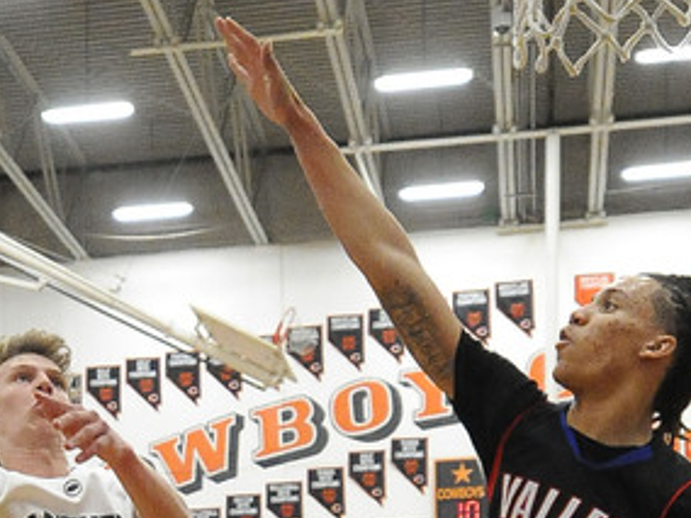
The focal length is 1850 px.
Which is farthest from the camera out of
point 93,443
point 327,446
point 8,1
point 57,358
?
point 327,446

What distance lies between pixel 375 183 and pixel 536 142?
6.35 feet

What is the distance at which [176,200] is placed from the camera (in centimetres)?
2238

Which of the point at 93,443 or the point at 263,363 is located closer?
the point at 93,443

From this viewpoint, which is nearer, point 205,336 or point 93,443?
point 93,443

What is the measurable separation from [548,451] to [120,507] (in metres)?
1.03

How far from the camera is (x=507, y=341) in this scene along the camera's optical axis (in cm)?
2154

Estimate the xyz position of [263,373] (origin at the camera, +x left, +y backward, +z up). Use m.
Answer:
(0.91, -20.62, -1.27)

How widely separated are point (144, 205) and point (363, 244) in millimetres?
18403

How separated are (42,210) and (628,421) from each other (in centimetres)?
1803

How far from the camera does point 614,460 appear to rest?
12.0 ft

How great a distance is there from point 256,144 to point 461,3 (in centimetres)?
456

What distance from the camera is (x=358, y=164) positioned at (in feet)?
67.0

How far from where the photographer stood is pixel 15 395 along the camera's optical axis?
4.31m

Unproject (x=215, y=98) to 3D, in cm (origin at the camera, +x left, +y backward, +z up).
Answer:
(141, -2006, 174)

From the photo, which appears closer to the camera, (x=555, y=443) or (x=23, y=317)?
(x=555, y=443)

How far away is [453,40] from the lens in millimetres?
19467

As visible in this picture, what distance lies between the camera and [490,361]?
389 centimetres

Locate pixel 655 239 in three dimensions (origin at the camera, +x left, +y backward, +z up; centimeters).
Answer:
(-358, -2176, 23)

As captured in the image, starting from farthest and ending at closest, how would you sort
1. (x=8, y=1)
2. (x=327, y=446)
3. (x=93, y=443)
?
(x=327, y=446), (x=8, y=1), (x=93, y=443)

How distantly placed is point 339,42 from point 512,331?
513 cm

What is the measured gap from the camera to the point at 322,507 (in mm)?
21457

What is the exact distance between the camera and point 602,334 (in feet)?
12.6
